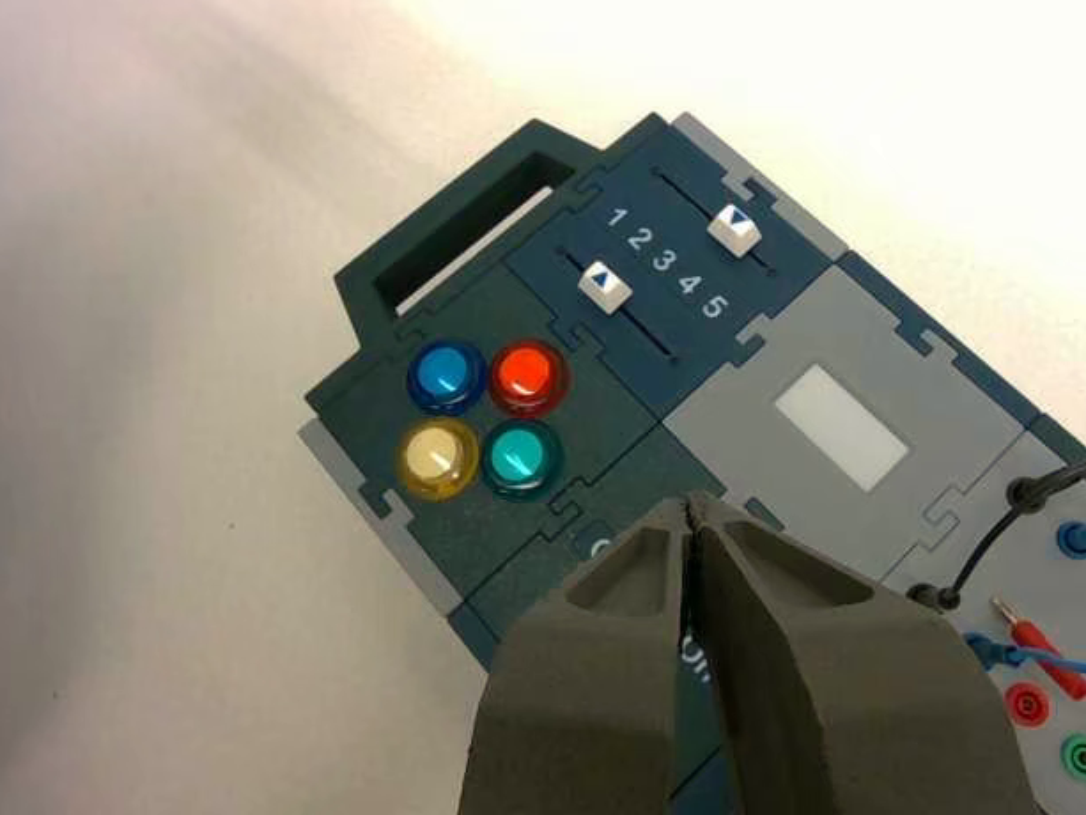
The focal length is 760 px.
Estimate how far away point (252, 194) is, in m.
0.446
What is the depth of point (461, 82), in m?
0.464
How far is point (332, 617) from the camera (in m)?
0.364
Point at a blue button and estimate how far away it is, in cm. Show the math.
Location: (447, 371)
Edges: (408, 377), (482, 377)
Apparent span = 482 - 408 = 74 px
Real span ~ 2.9 cm
Distance = focal length * real span / apparent span = 760 * 2.9 / 74 = 29.8 cm
